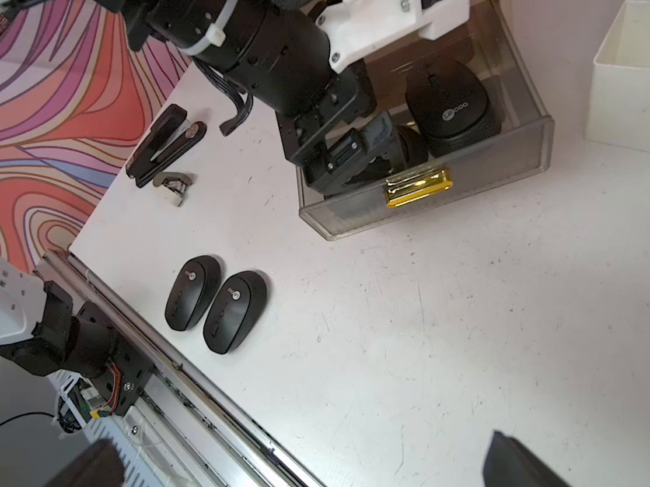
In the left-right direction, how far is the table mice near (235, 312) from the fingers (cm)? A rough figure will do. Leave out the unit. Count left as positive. 9
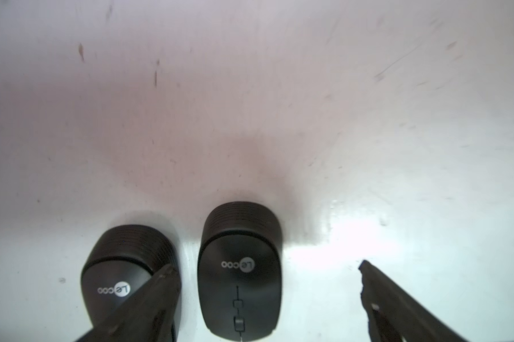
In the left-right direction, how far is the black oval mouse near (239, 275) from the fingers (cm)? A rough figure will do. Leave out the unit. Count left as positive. 2
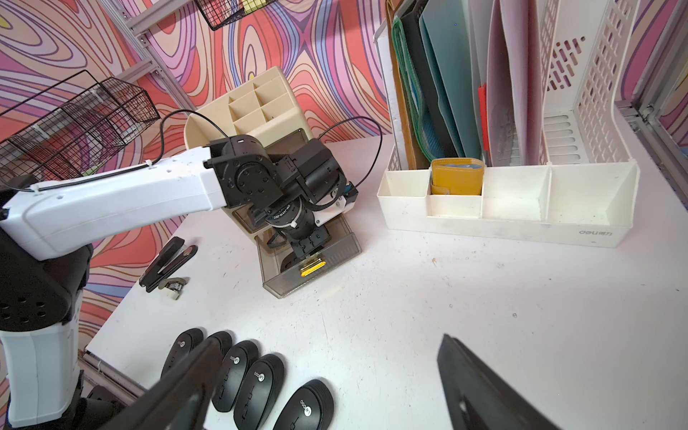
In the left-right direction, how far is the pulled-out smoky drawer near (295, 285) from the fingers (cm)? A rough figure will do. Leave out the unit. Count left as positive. 8
